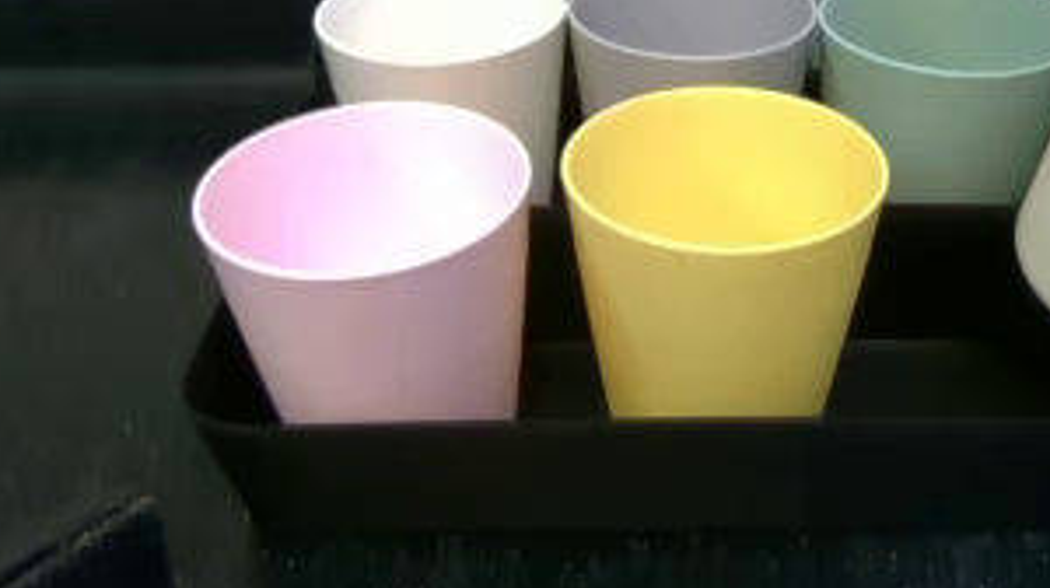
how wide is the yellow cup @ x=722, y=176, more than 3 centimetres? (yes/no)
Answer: Yes.
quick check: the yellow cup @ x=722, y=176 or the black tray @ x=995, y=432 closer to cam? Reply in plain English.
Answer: Comparing the yellow cup @ x=722, y=176 and the black tray @ x=995, y=432, the smaller distance from the camera belongs to the black tray.
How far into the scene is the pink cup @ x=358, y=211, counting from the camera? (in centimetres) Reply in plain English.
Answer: The estimated depth of the pink cup @ x=358, y=211 from the camera is 29 centimetres.
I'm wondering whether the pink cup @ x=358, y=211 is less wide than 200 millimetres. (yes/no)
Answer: Yes.
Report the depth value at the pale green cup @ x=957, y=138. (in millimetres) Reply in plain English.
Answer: The range from the camera to the pale green cup @ x=957, y=138 is 317 millimetres.
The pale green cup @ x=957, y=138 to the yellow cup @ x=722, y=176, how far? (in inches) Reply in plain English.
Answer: The Euclidean distance from the pale green cup @ x=957, y=138 to the yellow cup @ x=722, y=176 measures 3 inches.
